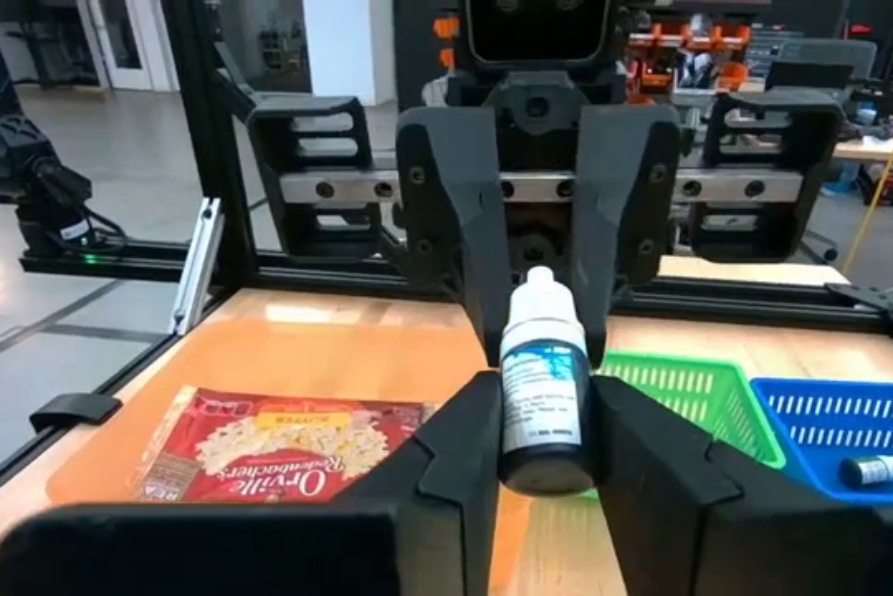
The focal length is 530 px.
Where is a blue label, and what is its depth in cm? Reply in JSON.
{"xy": [548, 389], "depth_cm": 9.2}
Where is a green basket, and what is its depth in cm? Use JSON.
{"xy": [685, 389], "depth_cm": 41.4}
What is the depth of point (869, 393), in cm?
38.4
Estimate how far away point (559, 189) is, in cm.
17.7
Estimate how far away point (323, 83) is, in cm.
475.0
